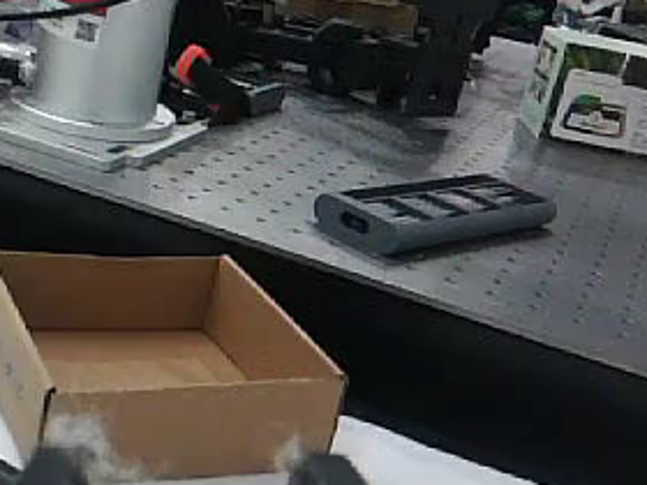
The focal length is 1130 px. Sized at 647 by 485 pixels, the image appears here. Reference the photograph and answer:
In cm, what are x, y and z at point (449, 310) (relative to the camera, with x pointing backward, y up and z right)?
(-65.6, -3.9, 7.1)

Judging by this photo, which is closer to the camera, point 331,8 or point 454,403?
point 454,403

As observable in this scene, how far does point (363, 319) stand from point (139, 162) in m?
0.201

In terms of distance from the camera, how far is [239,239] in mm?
686

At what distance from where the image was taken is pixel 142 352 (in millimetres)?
620

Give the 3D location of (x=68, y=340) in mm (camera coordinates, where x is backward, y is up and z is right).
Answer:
(-613, -55, -141)

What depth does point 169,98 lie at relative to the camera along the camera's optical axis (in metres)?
0.889

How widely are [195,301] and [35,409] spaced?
0.189 m

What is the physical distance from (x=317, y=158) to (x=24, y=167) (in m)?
0.249

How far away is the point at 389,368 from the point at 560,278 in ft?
0.452

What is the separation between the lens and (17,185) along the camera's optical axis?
722 millimetres

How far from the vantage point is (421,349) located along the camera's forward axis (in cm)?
66.8

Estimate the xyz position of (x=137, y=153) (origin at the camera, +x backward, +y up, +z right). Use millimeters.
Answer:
(-762, 61, -127)

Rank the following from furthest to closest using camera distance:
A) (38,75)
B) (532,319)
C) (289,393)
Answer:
(38,75), (532,319), (289,393)

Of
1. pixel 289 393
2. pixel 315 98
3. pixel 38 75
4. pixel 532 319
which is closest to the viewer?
pixel 289 393

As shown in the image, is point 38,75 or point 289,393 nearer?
point 289,393

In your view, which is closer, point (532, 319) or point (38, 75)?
point (532, 319)

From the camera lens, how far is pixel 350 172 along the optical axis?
0.864m

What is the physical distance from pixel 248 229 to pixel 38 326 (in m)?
0.149

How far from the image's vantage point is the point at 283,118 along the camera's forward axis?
97.0 centimetres

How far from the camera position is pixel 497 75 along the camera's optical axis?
1.380 meters

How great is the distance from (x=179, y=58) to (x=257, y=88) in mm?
88

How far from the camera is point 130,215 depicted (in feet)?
2.308
